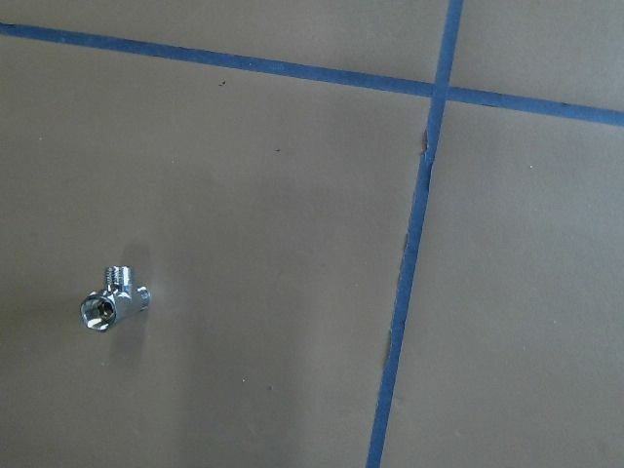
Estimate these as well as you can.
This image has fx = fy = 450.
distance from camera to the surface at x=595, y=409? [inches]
13 inches.
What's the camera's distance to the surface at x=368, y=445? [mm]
337 millimeters.
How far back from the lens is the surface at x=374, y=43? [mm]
331 millimeters.
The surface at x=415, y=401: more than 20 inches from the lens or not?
No.
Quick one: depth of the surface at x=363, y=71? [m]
0.33 meters.
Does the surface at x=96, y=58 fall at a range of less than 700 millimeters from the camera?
Yes.
